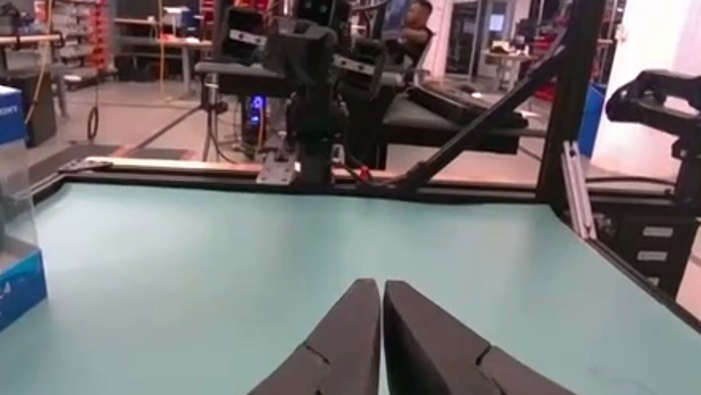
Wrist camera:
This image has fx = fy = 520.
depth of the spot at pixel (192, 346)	444 millimetres.
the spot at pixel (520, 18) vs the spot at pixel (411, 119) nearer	The spot at pixel (411, 119).
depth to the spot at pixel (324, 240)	707 millimetres.
